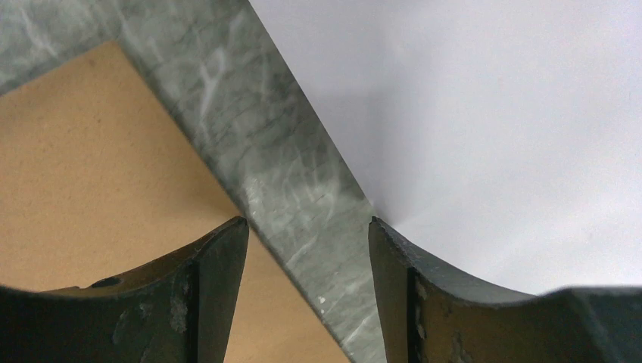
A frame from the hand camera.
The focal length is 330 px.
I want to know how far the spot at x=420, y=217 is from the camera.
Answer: 6.9in
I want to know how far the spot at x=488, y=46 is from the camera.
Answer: 5.3in
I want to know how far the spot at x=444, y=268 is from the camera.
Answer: 3.4in
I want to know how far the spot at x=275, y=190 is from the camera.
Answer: 6.0in
